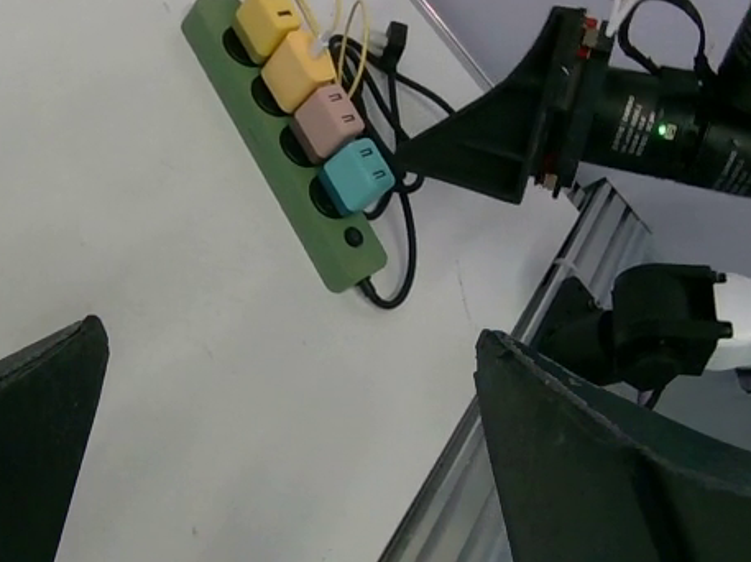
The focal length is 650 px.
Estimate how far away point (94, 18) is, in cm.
47.0
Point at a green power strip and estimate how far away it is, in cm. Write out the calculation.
Location: (344, 250)
Endpoints: (199, 1), (362, 280)
Apparent size = √((362 - 199)² + (280 - 1)²) = 323 px
Physical size ≈ 24.8 cm
Depth = focal length × physical size / apparent size = 650 × 24.8 / 323 = 49.9 cm
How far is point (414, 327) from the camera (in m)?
0.528
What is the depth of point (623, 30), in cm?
38.3
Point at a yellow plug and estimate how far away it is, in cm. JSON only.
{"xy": [268, 13], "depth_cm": 46.7}
